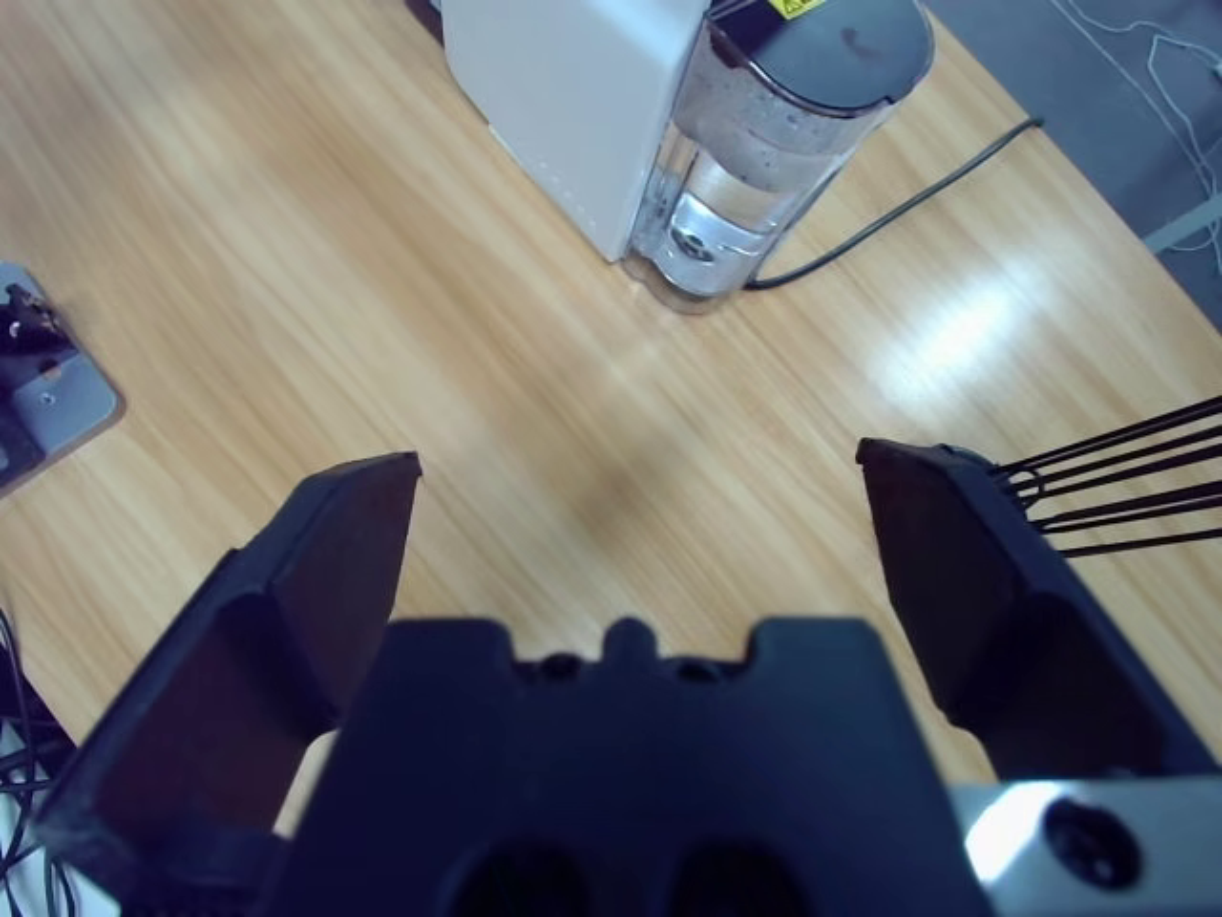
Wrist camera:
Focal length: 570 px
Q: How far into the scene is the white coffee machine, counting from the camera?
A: approximately 26.6 cm
